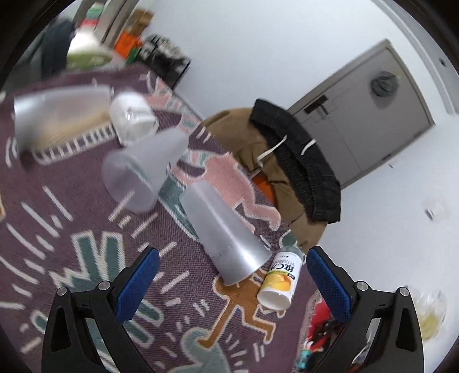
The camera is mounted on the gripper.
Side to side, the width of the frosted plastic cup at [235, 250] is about 0.067m.
